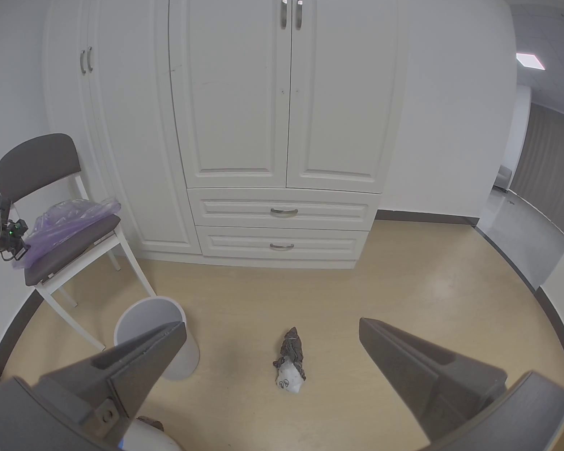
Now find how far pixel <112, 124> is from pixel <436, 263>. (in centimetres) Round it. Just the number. 189
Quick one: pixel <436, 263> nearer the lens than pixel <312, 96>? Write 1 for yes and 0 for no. 0
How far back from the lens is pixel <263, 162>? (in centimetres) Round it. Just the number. 65
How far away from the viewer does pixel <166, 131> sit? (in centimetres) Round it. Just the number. 56
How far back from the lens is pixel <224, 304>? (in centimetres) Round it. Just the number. 76
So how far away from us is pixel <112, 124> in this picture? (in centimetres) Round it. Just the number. 51
